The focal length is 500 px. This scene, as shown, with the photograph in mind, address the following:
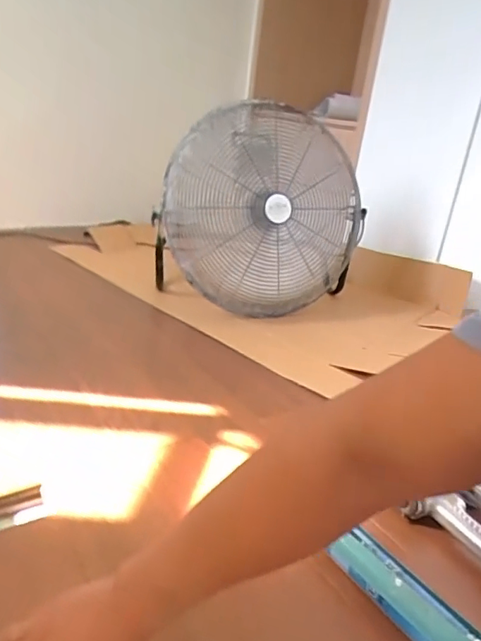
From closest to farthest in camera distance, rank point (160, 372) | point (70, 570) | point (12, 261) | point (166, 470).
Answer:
point (70, 570)
point (166, 470)
point (160, 372)
point (12, 261)

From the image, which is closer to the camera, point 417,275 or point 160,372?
point 160,372

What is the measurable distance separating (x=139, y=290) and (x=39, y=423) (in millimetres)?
617

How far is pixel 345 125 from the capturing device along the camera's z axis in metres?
1.629

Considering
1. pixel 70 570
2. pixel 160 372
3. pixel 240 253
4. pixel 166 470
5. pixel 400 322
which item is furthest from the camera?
pixel 400 322

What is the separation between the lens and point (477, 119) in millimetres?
1154

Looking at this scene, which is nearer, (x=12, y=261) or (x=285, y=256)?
(x=285, y=256)

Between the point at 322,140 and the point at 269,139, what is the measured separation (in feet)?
0.455

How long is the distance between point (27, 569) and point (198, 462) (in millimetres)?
259

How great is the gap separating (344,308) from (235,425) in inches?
28.12

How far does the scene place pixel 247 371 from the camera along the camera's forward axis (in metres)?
1.023

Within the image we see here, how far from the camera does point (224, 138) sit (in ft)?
3.941

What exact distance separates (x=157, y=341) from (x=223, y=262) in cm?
25.4

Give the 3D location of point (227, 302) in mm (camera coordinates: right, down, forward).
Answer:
(-32, -44, 1234)

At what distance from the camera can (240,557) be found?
38.4 cm

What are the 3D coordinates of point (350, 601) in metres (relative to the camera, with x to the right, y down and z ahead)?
(0.118, 0.304, 0.544)

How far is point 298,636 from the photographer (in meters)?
0.502

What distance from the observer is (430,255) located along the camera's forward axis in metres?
1.676

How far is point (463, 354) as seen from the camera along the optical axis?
24.9 cm

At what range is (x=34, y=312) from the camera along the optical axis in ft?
3.642

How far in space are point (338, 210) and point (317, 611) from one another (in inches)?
38.94

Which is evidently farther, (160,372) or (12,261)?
(12,261)

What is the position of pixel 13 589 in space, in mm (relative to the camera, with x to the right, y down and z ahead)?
(-242, 286, 537)
